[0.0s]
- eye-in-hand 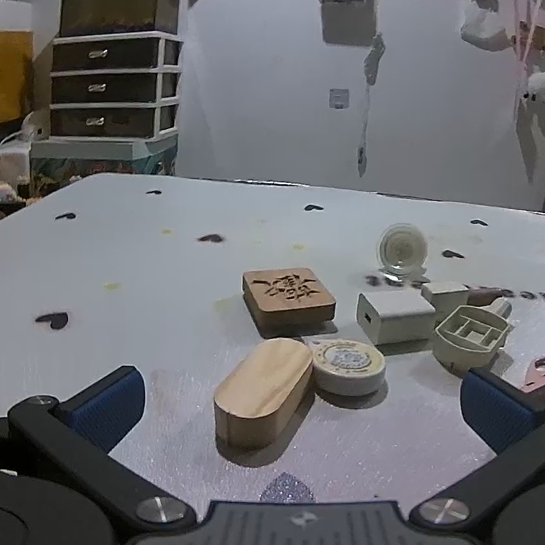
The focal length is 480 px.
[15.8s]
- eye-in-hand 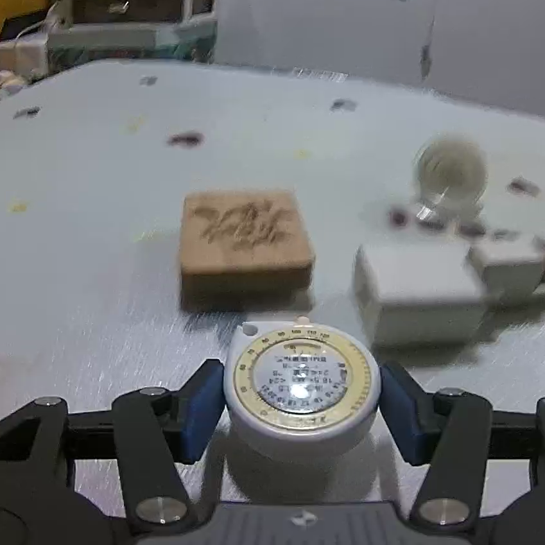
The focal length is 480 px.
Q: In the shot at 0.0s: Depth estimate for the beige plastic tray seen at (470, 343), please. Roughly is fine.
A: 35 centimetres.
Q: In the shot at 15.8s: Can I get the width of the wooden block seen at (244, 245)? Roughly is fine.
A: 6 centimetres.
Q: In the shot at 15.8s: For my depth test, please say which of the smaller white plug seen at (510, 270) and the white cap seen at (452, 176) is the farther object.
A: The white cap.
